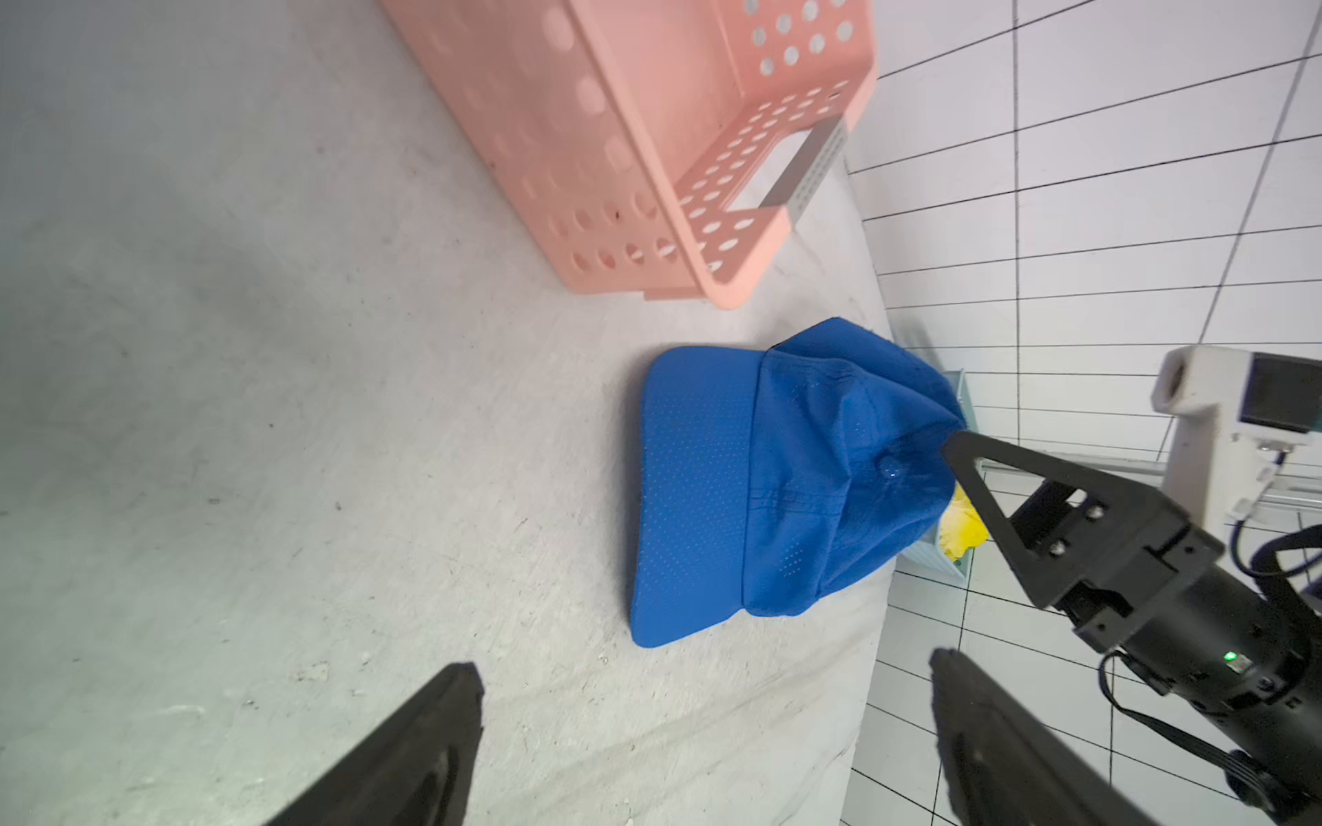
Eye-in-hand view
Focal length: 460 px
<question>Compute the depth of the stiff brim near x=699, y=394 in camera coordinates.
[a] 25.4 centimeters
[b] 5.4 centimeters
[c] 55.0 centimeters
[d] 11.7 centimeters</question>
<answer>[a]</answer>
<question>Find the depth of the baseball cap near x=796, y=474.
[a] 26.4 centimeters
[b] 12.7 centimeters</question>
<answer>[a]</answer>
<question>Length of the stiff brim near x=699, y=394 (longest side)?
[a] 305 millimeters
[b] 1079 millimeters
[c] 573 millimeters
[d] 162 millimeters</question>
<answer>[d]</answer>
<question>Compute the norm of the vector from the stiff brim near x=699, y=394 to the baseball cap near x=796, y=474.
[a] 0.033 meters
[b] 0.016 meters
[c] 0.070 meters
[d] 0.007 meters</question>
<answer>[c]</answer>
